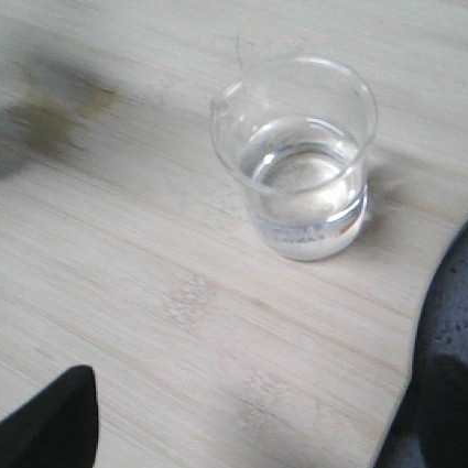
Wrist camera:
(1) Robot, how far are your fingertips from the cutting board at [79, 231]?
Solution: 136 mm.
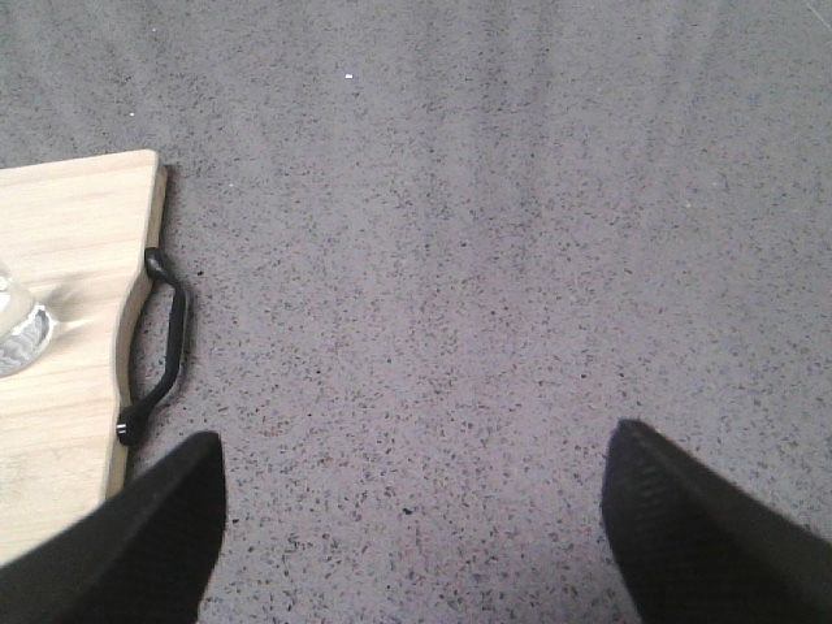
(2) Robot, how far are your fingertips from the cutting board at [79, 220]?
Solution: 320 mm.
